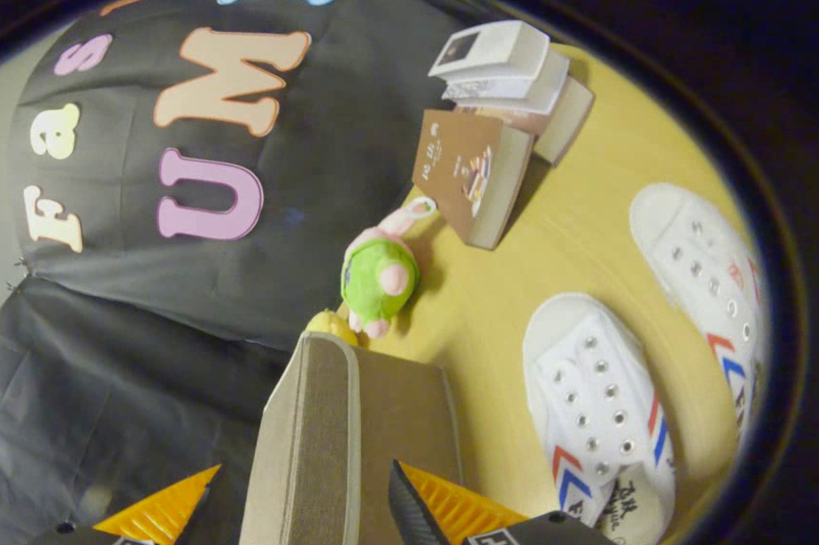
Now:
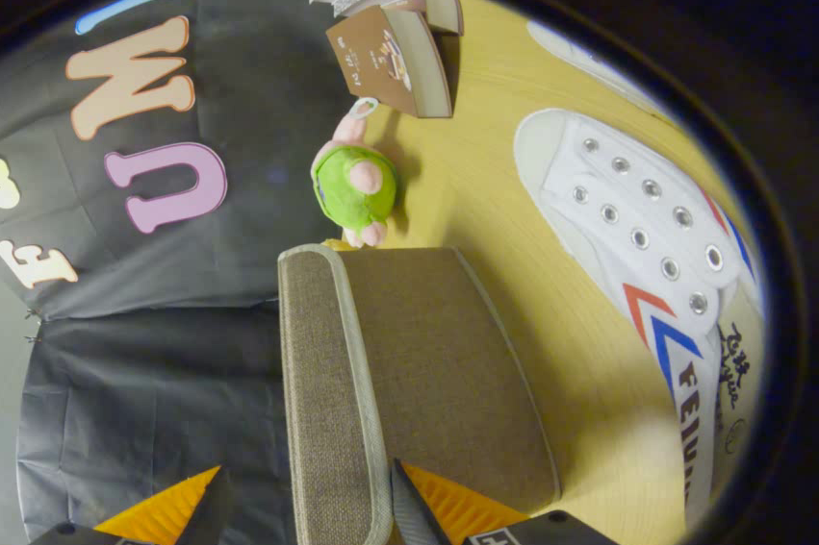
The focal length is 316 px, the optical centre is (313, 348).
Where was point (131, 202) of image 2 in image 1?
[165, 202]
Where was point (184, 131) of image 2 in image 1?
[245, 154]
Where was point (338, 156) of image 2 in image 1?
[377, 248]
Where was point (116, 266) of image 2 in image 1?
[121, 255]
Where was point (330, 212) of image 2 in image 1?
[347, 295]
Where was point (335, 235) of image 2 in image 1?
[334, 307]
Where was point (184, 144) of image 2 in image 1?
[239, 168]
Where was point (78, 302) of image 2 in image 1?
[70, 272]
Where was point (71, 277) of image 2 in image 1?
[76, 246]
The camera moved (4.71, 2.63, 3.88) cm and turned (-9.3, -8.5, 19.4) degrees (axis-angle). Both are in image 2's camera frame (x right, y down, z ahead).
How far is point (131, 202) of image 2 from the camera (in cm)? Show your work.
In image 1: (165, 202)
Lens distortion: too large to triangulate
Estimated depth ≈ 71.5 cm
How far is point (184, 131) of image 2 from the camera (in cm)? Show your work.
In image 1: (245, 154)
Lens distortion: too large to triangulate
Estimated depth ≈ 54.1 cm
